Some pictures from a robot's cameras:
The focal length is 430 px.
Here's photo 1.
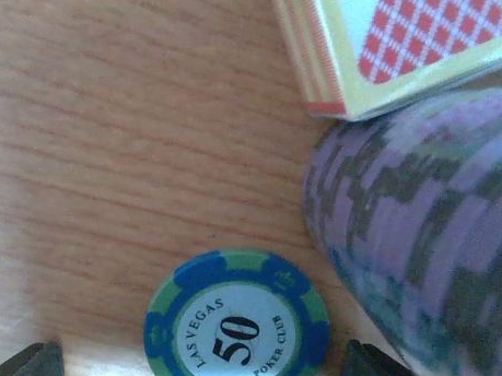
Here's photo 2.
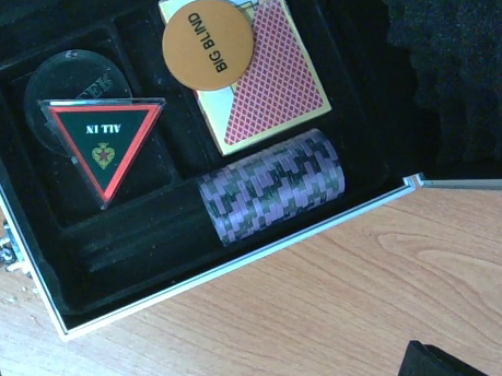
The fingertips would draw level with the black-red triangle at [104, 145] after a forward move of 158 millimetres.
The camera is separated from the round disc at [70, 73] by 243 millimetres.
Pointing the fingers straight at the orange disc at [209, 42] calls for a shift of 3 millimetres to the right and 56 millimetres up.
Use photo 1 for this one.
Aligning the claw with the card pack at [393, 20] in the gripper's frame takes 26 millimetres to the right and 71 millimetres up.
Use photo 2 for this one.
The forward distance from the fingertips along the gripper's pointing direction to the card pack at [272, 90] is 167 millimetres.
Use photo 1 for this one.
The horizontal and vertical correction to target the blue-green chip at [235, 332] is 7 millimetres to the right and 8 millimetres up.
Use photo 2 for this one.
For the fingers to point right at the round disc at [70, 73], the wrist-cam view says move up.
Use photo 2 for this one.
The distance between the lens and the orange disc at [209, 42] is 227 millimetres.
